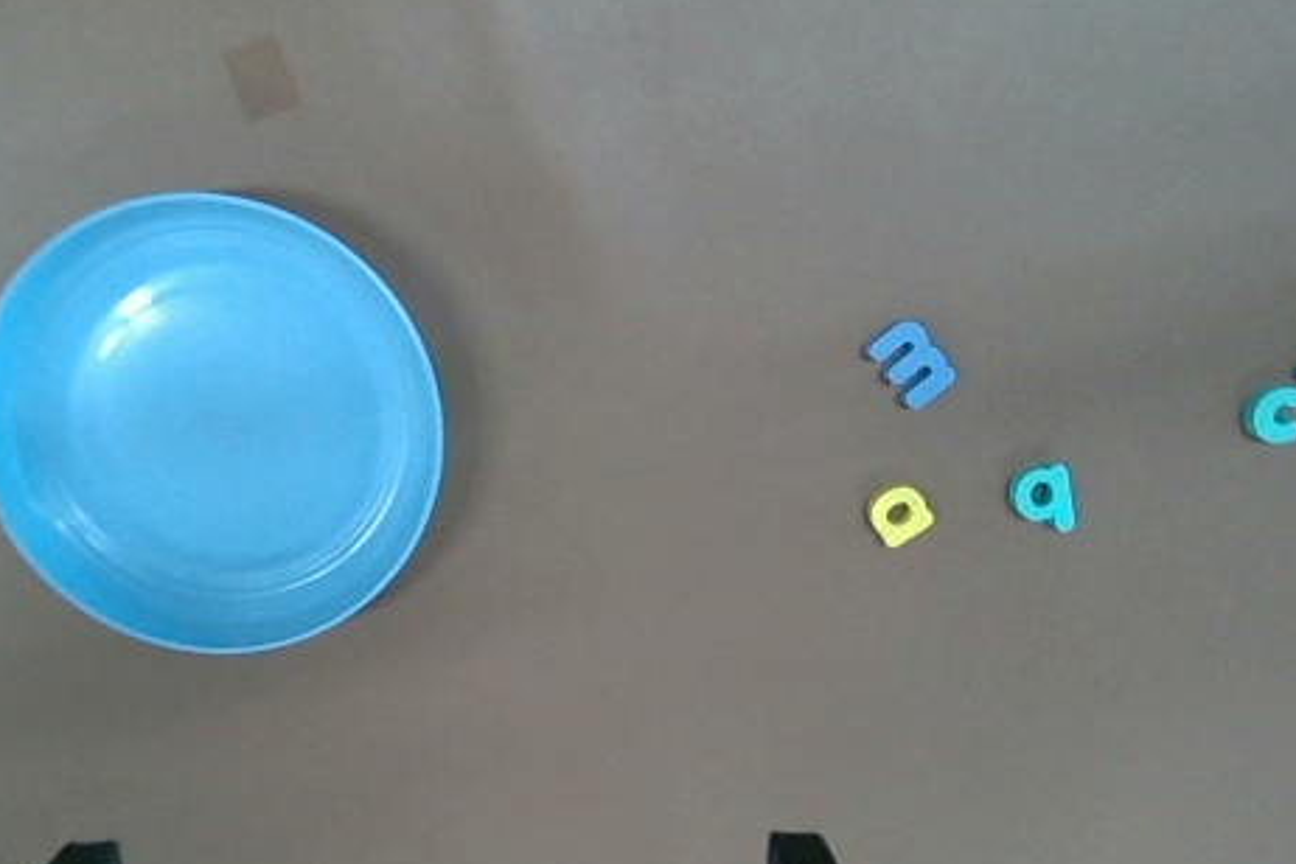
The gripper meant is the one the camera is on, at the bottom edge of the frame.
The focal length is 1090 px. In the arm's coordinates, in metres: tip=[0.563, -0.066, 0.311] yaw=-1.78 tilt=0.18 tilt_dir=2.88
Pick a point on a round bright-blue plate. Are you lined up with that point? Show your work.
Round bright-blue plate: at (206, 422)
Where the gripper would land: (500, 397)
Error right in the picture ≈ -0.128 m
Error up in the picture ≈ -0.008 m
Picture right, in the arm's axes = (cos(yaw), sin(yaw)) = (cos(-1.78), sin(-1.78)) = (-0.208, -0.978)
Picture up, in the arm's axes = (-sin(yaw), cos(yaw)) = (0.978, -0.208)
Move = error right × picture right + error up × picture up = -0.128 × (-0.208, -0.978) + (-0.008) × (0.978, -0.208) = (0.019, 0.127) m
New position = tip + move = (0.563, -0.066) + (0.019, 0.127) = (0.582, 0.061) m
Distance to move = √(0.019² + 0.127²) = 0.128 m
Lined up (within 0.02 m)? 0.128 ≥ 0.02, so no
